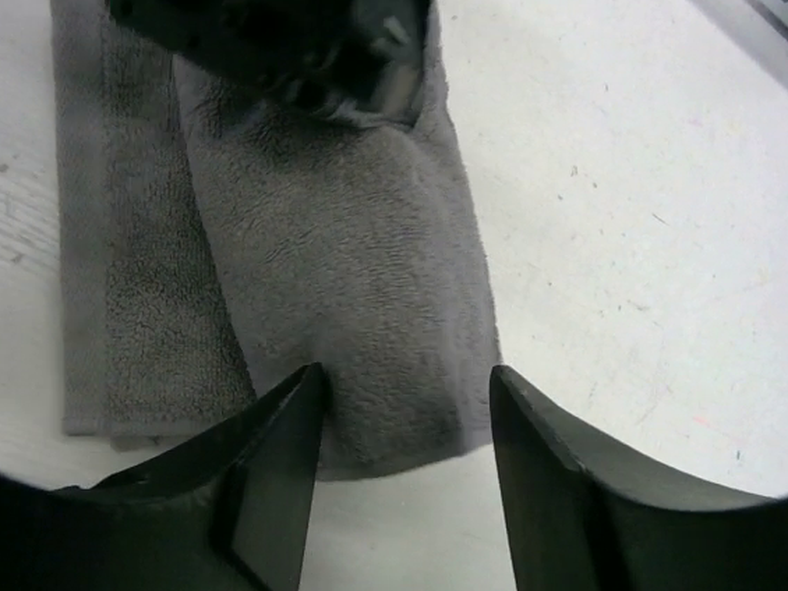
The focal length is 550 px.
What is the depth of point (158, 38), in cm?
10.8
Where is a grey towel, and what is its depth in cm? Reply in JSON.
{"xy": [346, 262], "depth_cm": 14.7}
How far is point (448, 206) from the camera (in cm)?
16.8
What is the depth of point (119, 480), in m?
0.076
